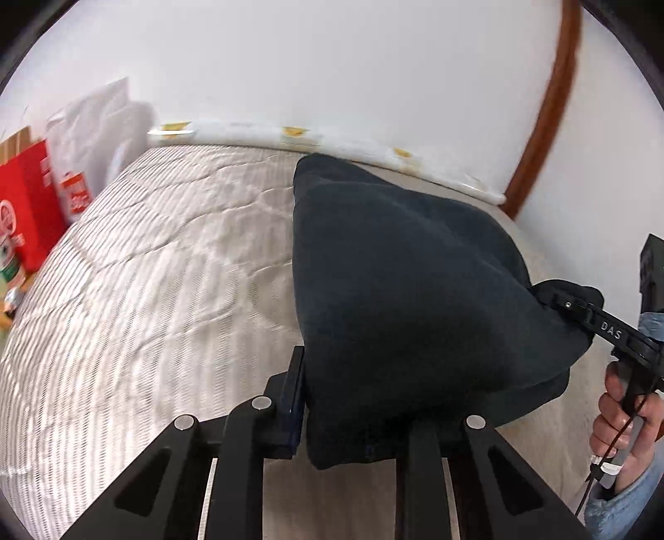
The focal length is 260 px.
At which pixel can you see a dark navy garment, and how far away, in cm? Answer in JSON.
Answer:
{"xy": [394, 290], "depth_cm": 11.8}

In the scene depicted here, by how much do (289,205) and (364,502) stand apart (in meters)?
0.297

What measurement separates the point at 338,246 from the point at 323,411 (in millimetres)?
90

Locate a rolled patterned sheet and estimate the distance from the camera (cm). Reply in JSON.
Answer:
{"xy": [290, 133], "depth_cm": 40.6}

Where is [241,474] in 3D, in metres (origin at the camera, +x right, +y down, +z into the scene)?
(-0.021, 0.045, 0.046)

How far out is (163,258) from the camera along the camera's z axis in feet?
0.627

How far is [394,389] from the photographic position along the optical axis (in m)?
0.086

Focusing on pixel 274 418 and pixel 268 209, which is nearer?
pixel 274 418

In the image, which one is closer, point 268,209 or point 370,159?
point 268,209

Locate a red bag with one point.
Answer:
[25,207]

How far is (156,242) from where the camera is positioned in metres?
0.201

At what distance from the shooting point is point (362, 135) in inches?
18.11

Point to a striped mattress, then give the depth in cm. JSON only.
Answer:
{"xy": [145, 270], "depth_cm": 17.7}

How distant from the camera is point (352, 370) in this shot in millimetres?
93

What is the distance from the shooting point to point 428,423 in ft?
0.235

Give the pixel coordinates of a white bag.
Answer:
(96, 124)

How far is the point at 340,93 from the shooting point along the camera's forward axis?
39.1 cm

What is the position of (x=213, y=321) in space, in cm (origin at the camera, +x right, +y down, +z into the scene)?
(-8.1, 2.4, 16.6)

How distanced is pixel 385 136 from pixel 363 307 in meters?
0.497

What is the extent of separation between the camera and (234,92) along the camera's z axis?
35.7 cm

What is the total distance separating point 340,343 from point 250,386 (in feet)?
0.257

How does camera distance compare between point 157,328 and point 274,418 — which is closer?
point 274,418
